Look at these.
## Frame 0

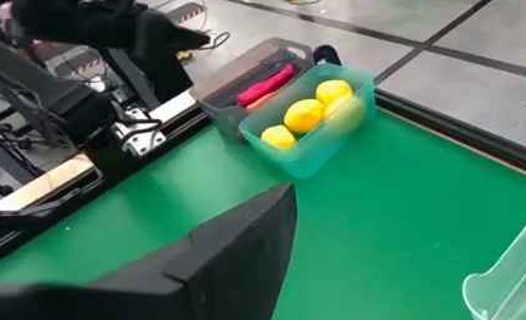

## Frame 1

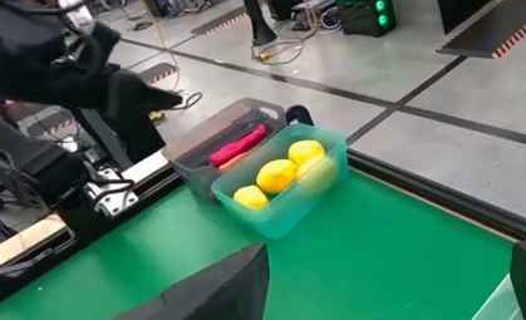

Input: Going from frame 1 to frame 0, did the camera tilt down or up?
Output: Down
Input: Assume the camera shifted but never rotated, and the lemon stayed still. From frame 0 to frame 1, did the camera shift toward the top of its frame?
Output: Yes
